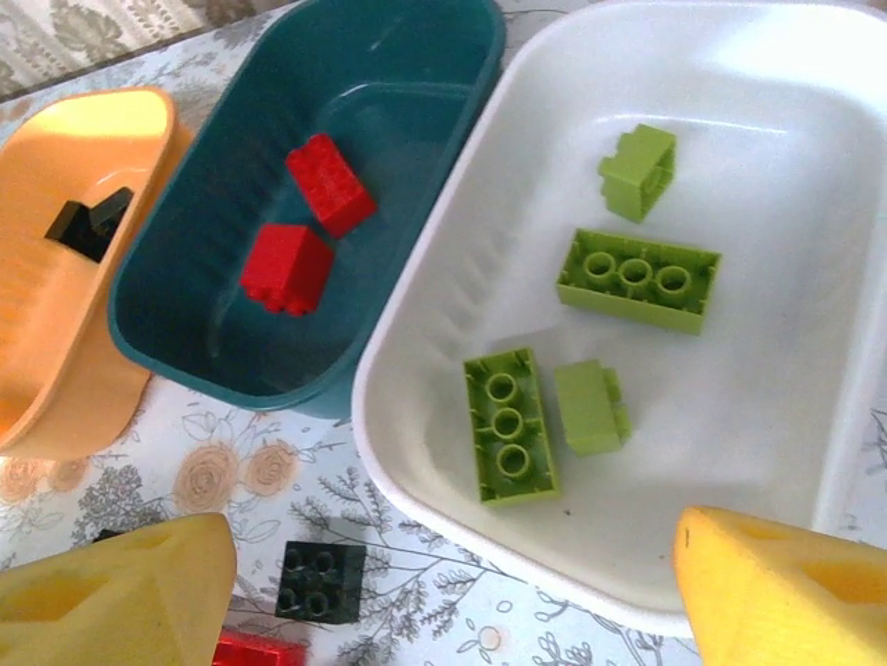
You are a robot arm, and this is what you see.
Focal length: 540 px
Relative to the gripper, the red lego at (340,201) is on the left.
The orange tub at (69,389) lies ahead of the gripper tips, along the gripper axis, by 0.172 metres.
The axial distance from the jaws to the white tub at (746,410) is 0.116 metres.
The axial distance from the jaws to the green brick at (513,451) is 0.117 metres.
Measured left/right from the fingertips, the white tub at (746,410) sits 0.123 metres to the right.
The left-right offset of the green brick at (513,451) with respect to the end effector is 0.028 metres to the right.
